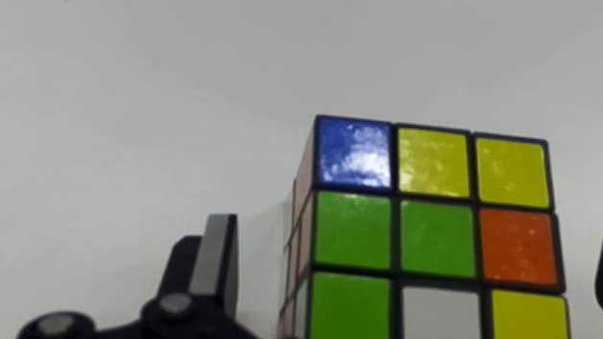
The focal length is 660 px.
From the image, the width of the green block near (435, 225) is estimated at 1.5 cm.
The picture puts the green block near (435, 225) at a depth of 13.6 cm.
